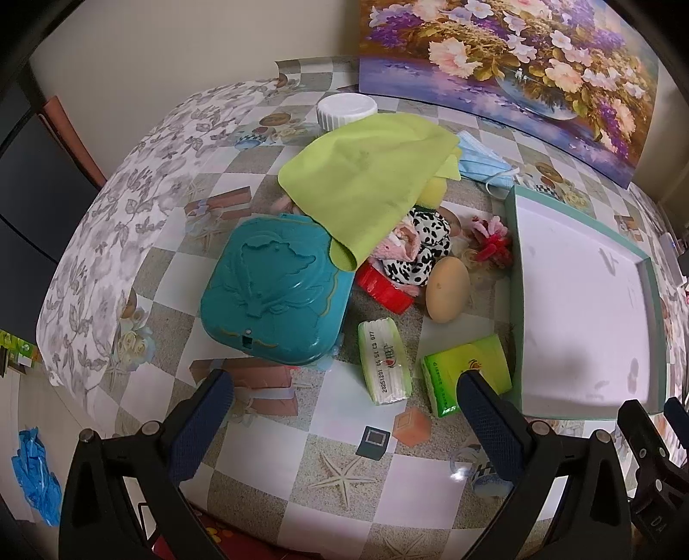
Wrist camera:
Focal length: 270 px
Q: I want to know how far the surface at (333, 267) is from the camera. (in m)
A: Roughly 0.134 m.
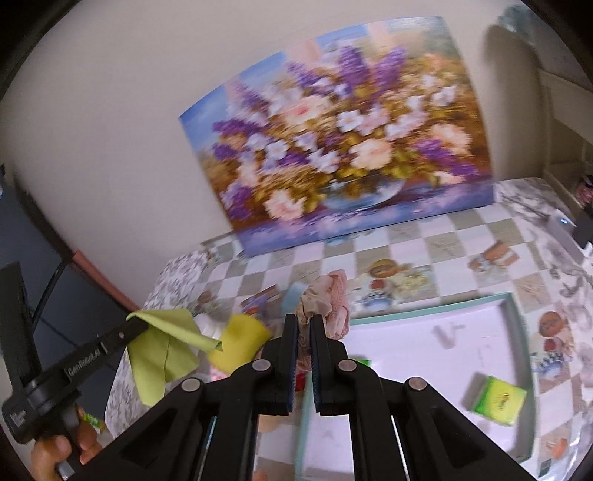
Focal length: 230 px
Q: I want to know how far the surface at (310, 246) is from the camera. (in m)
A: Roughly 0.485 m.
